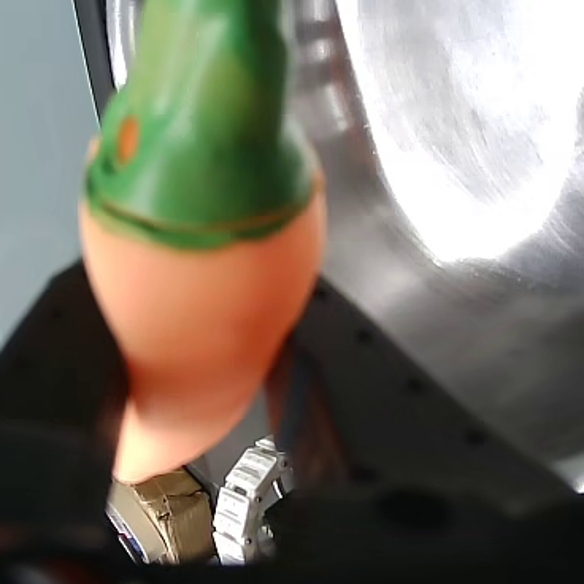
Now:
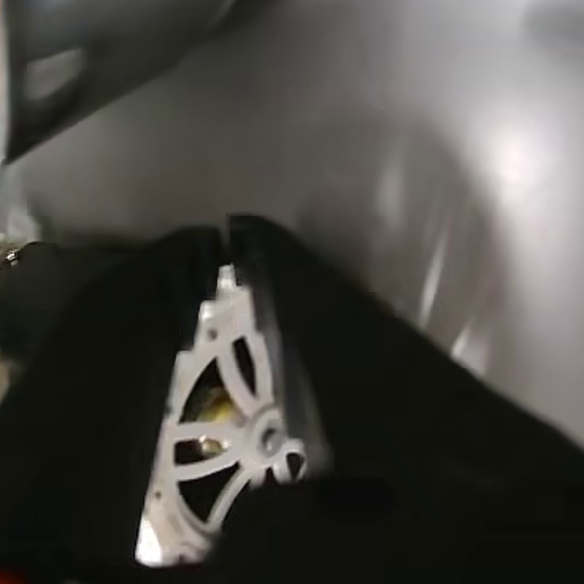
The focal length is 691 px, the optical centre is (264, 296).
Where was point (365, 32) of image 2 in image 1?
out of view
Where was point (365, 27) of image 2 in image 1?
out of view
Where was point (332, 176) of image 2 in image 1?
out of view
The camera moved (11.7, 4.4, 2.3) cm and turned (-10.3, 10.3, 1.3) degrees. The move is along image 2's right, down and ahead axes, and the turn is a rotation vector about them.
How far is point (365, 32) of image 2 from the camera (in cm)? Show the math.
Match in image 1: out of view, so can't triangulate
Depth ~ 18.0 cm
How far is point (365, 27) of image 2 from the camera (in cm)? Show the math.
Match in image 1: out of view, so can't triangulate
Depth ~ 17.9 cm
